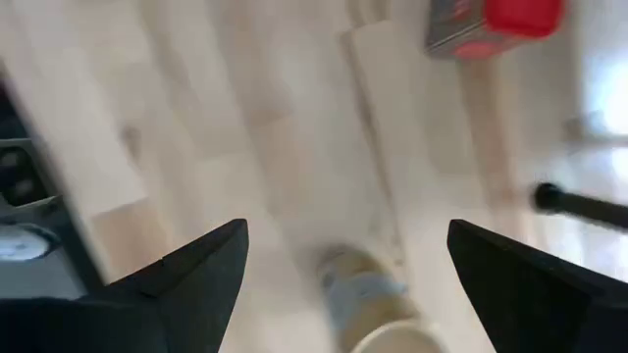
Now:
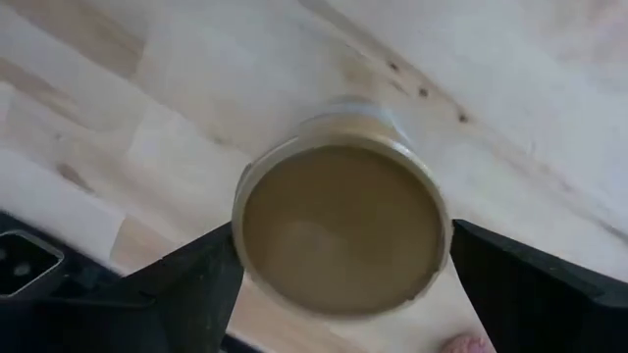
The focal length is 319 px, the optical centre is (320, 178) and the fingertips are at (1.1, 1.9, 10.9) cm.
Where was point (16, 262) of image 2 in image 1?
[22, 176]
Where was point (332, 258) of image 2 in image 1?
out of view
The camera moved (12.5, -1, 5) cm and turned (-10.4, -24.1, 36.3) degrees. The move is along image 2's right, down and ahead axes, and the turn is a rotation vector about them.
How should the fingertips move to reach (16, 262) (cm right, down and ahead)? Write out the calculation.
Match in image 1: (22, 176)
Lens distortion: small
With the camera's turn undone = (22, 176) rotated by (10.4, 24.1, -36.3) degrees = (233, 228)
Shift in x = 233 − 16 = 217 px
Pixels from centre = 233 − 320 = -87 px
Depth = (focal length × move right − pixels from centre × move ahead) / shift = (319 × 12.5 − (-87) × 5) / 217 = (3987.5 − (-435)) / 217 = 4422.5 / 217 = 20.4 cm
Right of the camera ≈ -19.7 cm
Down from the camera ≈ 5.5 cm
From the fingertips = (right, down, depth) − fingertips = (-19.7, 5.5, 20.4) − (1.1, 1.9, 10.9) = (-20.8, 3.6, 9.5) cm
If I closed now, would that point be between the fingertips? no
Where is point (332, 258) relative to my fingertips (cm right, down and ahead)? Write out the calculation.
Match in image 1: out of view, so can't triangulate
Depth by eye ≈ 9.8 cm
Right of the camera = (x − centre x) × depth / focal length = (332 − 320) × 9.8 / 319 = 0.4 cm
Down from the camera = (y − centre y) × depth / focal length = (258 − 178) × 9.8 / 319 = 2.5 cm
From the fingertips = (right, down, depth) − fingertips = (0.4, 2.5, 9.8) − (1.1, 1.9, 10.9) = (-0.7, 0.6, -1.1) cm
If I closed now, would that point be between the fingertips? yes
